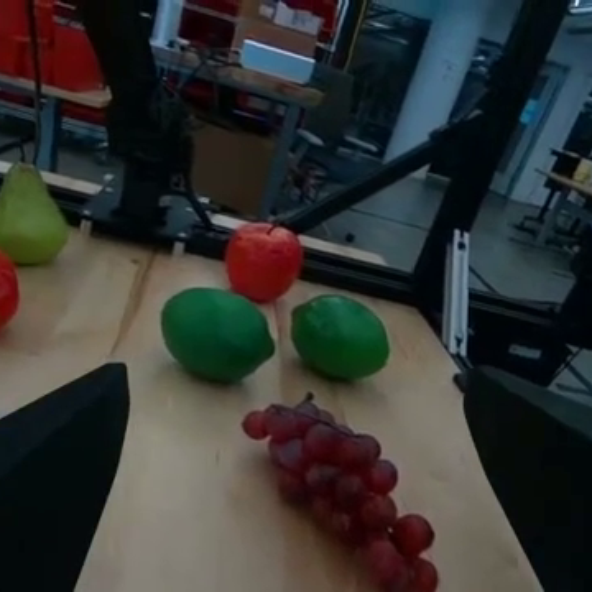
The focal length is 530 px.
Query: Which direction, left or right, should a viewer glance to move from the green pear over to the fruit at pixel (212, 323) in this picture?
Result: right
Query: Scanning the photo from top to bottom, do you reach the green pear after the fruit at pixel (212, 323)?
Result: no
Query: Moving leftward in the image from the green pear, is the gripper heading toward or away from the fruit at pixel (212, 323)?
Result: away from
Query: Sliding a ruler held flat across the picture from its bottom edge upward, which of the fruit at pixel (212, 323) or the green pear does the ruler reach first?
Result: the fruit
